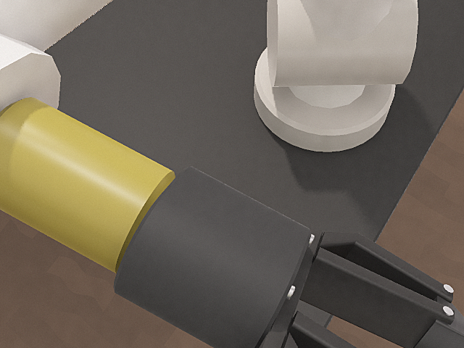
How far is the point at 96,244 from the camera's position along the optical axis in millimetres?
223

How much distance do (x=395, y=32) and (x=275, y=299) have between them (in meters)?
0.350

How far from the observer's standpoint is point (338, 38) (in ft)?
1.638

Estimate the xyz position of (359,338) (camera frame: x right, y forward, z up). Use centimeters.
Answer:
(29.8, 145.2, -38.2)

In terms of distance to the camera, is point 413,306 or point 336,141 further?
point 336,141

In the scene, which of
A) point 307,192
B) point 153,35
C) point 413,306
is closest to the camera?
point 413,306

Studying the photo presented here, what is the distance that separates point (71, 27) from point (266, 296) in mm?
141

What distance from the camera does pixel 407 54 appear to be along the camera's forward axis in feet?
1.666

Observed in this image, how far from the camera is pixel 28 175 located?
0.222m

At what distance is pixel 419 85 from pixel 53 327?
1.113 metres

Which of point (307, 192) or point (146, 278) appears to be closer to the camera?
point (146, 278)

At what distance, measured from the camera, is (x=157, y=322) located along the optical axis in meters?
1.466

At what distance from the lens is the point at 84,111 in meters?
0.619

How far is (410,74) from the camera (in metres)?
0.649

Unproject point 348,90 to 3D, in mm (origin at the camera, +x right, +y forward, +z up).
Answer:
(105, 564, 75)

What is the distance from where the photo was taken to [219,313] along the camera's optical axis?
0.209m

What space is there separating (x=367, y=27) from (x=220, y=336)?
34.3cm

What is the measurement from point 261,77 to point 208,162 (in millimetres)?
96

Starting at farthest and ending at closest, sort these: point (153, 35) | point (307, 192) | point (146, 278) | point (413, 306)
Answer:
point (153, 35)
point (307, 192)
point (413, 306)
point (146, 278)

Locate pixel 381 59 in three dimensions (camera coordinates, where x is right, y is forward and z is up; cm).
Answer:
(12.3, 51.1, 9.3)

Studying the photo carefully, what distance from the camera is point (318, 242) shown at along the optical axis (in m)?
0.259

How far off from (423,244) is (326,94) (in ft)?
3.668

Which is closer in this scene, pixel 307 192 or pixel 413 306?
pixel 413 306
